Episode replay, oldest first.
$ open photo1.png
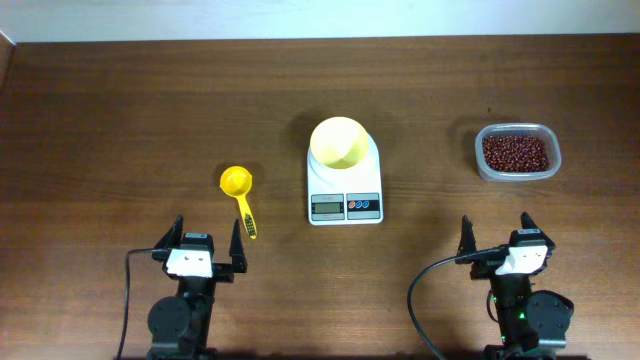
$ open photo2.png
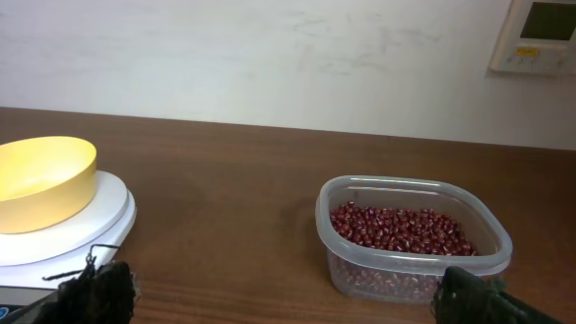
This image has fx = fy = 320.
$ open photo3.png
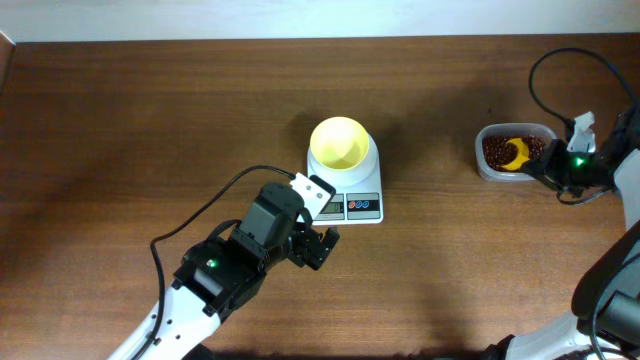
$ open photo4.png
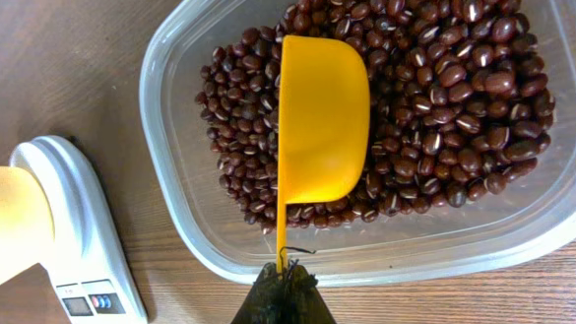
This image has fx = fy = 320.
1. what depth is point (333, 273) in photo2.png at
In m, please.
0.29 meters
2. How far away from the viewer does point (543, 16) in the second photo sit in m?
0.50 meters
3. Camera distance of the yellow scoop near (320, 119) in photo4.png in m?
0.10 meters
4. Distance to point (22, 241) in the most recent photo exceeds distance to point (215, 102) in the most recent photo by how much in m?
0.13 meters
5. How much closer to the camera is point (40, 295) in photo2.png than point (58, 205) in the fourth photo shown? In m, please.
0.05 meters
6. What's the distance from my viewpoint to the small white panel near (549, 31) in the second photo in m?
0.51 meters
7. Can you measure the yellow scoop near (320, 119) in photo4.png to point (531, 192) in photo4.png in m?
0.07 meters
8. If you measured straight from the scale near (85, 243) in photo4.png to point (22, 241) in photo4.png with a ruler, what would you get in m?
0.05 meters
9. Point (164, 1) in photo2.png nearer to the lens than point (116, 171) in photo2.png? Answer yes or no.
no
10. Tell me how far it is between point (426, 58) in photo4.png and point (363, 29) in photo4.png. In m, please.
0.03 meters
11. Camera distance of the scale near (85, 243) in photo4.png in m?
0.31 meters
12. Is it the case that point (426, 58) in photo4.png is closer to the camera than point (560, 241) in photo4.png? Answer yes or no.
no
